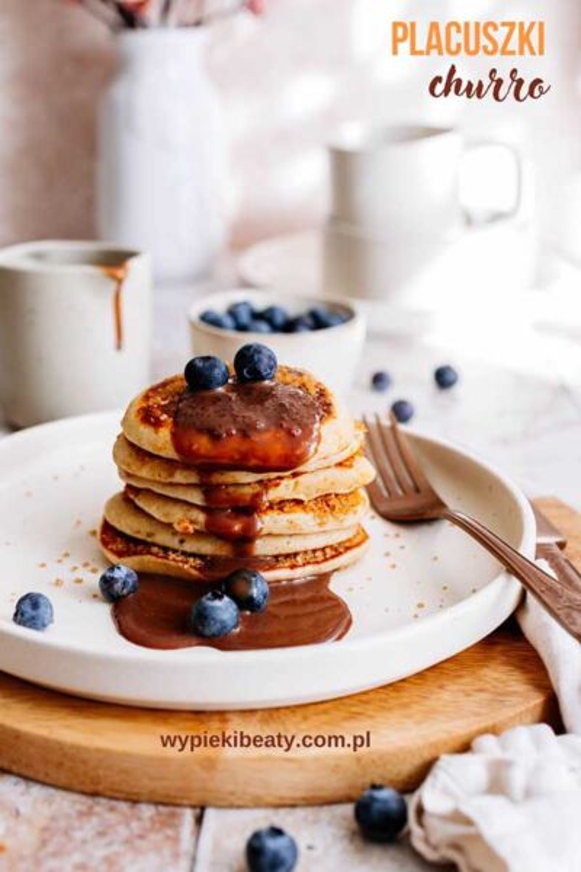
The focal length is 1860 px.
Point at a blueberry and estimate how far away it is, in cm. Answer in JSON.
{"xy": [381, 814], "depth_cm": 54.4}
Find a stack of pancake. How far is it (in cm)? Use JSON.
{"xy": [237, 480], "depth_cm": 63.3}
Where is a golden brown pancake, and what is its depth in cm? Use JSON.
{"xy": [209, 567], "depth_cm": 63.9}
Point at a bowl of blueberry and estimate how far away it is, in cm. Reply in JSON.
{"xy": [282, 330], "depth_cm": 82.7}
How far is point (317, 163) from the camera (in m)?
1.128
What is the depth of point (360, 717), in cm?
57.9
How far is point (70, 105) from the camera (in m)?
1.092
